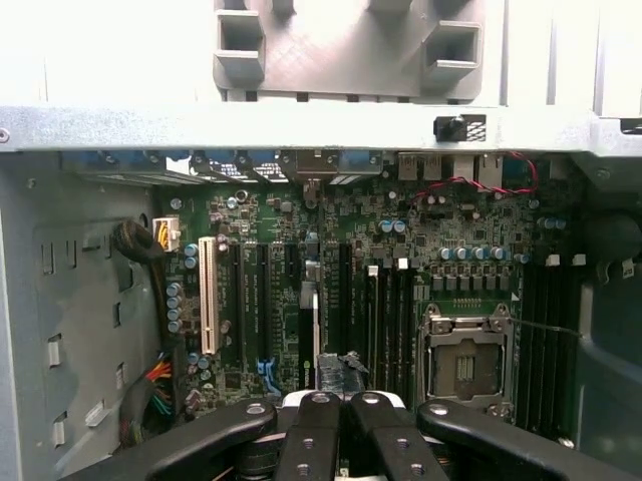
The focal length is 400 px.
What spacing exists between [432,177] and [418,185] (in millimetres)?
14

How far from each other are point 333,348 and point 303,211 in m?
0.107

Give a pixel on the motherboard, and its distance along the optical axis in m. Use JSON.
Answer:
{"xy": [451, 252], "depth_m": 0.297}

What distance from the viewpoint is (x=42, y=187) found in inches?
6.76

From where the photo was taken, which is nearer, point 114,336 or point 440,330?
point 114,336

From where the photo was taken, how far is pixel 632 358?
26.4 centimetres

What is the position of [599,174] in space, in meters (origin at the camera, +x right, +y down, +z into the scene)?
(0.172, -0.043, 0.240)

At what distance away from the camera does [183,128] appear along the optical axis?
14.3 centimetres

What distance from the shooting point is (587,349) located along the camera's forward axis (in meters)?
0.306

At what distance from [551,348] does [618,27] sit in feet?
0.859

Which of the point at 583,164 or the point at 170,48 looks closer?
the point at 583,164

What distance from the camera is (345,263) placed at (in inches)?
11.75

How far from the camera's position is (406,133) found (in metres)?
0.146

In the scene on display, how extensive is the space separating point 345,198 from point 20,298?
0.205 m

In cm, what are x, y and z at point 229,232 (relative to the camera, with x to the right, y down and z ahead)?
(-6.8, -0.9, 29.6)

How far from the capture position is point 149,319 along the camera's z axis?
0.939ft

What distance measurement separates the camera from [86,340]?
0.680 feet

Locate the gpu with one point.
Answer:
(310, 320)

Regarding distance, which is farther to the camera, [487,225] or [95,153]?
[487,225]
